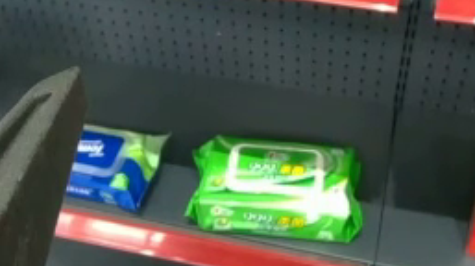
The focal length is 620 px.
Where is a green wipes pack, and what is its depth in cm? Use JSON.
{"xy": [274, 189], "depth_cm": 70.6}
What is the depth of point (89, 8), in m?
0.780
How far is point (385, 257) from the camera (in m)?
0.722
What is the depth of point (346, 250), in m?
0.724
